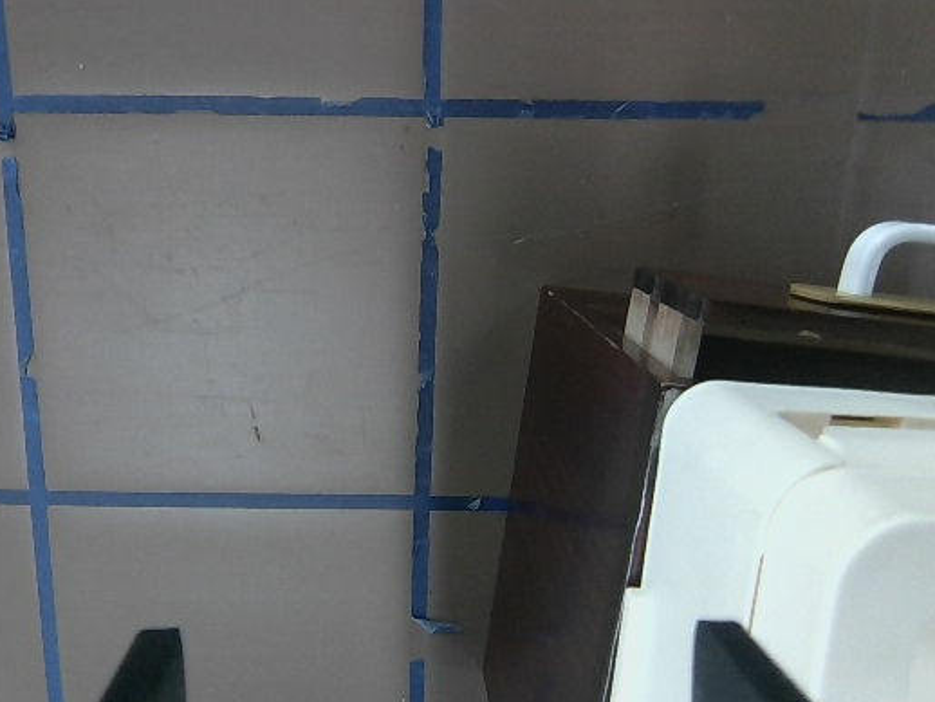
Operator: Lateral offset direction of the white handle relative to the TCP: left or right?
Robot: right
Operator: how far forward must the claw go to be level with the white handle
(Unit: m) No need to be exact. Leave out the unit.
Robot: 0.21
